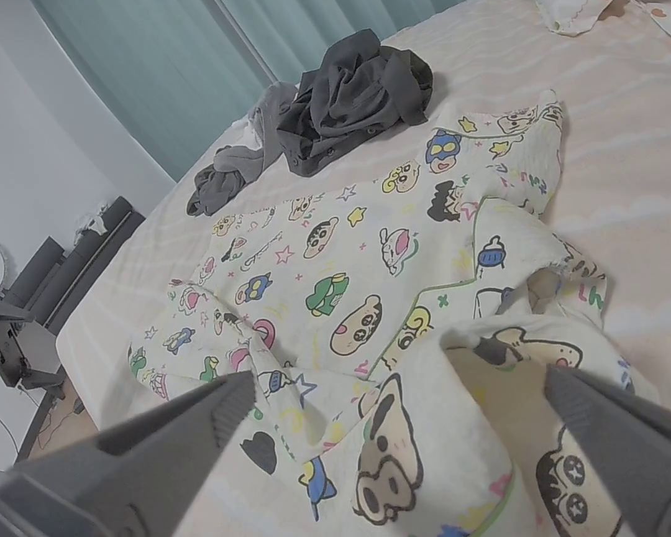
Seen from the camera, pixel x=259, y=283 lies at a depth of 38 centimetres.
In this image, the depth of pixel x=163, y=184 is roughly 268 centimetres.
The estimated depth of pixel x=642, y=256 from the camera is 14 centimetres.
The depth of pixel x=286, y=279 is 35 centimetres.
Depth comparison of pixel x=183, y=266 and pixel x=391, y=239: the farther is pixel x=183, y=266.
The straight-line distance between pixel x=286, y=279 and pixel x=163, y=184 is 286 centimetres.
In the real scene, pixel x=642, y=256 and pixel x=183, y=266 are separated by 65 centimetres, point to point.
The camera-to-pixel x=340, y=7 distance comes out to 120 centimetres.
